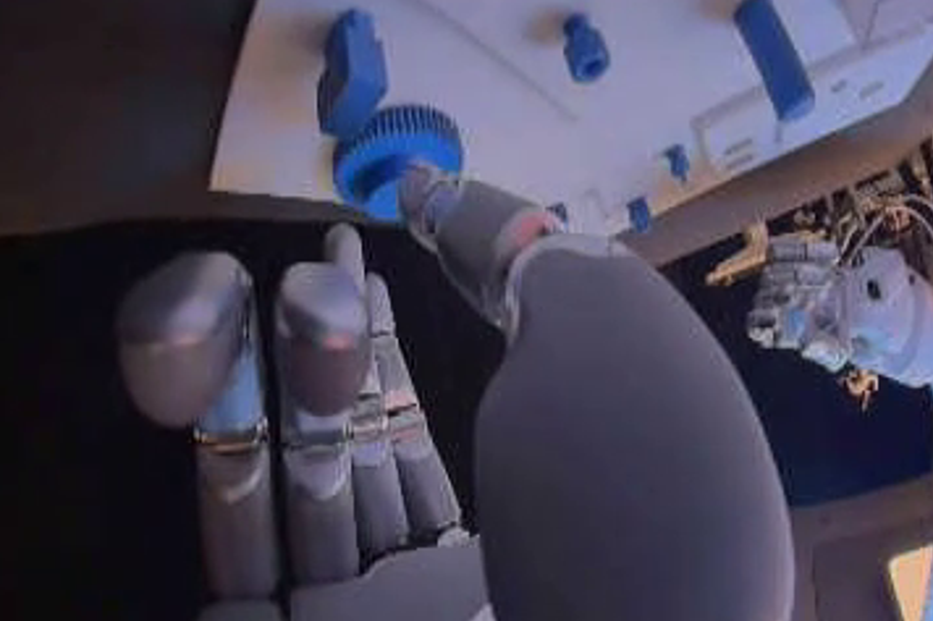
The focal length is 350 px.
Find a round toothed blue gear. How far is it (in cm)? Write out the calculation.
Location: (368, 169)
Edge pixels: (343, 199), (446, 119)
Size in pixels = sqrt((446 - 343)^2 + (199 - 119)^2) = 130 px
Real size ≈ 5.2 cm
Depth = focal length * real size / size in pixels = 350 * 5.2 / 130 = 14.0 cm
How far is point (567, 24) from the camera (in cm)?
8.9
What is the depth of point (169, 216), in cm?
13.4
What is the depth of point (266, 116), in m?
0.106
